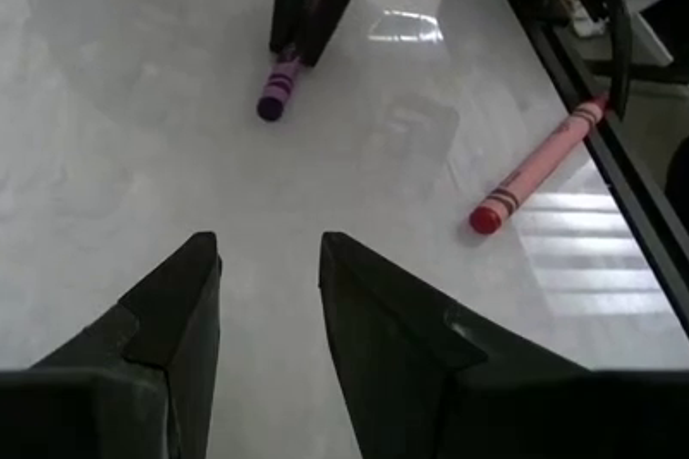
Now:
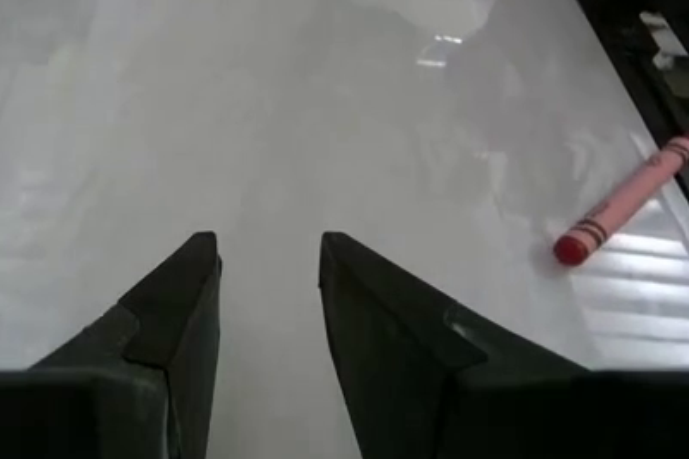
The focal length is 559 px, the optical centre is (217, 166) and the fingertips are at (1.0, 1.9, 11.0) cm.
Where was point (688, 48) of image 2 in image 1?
[592, 16]
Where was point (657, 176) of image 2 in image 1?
[565, 142]
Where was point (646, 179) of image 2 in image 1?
[556, 146]
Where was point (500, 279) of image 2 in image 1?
[424, 253]
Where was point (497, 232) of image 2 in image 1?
[421, 207]
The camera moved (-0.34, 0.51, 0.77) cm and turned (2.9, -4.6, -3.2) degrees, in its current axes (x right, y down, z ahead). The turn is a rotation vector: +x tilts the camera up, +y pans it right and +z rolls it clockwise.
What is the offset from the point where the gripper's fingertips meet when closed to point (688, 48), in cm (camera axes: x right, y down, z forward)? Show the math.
Same point in image 1: (592, 16)
Lens distortion: small
Without the rotation = (592, 16) rotated by (-2.9, 4.6, 3.2) degrees = (664, 61)
Disparity in x = 664 - 688 = -24 px
Pixels from centre = 664 - 217 = 447 px
Depth = (focal length · move right - pixels from centre · move ahead) / disparity = (559 · (-0.34) - 447 · 0.77) / (-24) = (-190.06 - 344.19) / (-24) = -534.25 / (-24) = 22.3 cm
Right of the camera ≈ 19.1 cm
Down from the camera ≈ -4.7 cm
From the fingertips = (right, down, depth) - fingertips = (19.1, -4.7, 22.3) - (1.0, 1.9, 11.0) = (18.1, -6.6, 11.3) cm
Between the fingers? no
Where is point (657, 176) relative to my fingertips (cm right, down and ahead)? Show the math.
Same point in image 1: (565, 142)
Lens distortion: small
Without the rotation = (565, 142) rotated by (-2.9, 4.6, 3.2) degrees = (631, 192)
Disparity in x = 631 - 657 = -26 px
Pixels from centre = 631 - 217 = 414 px
Depth = (focal length · move right - pixels from centre · move ahead) / disparity = (559 · (-0.34) - 414 · 0.77) / (-26) = (-190.06 - 318.78) / (-26) = -508.84 / (-26) = 19.6 cm
Right of the camera ≈ 15.7 cm
Down from the camera ≈ 0.3 cm
From the fingertips = (right, down, depth) - fingertips = (15.7, 0.3, 19.6) - (1.0, 1.9, 11.0) = (14.7, -1.6, 8.6) cm
Between the fingers? no
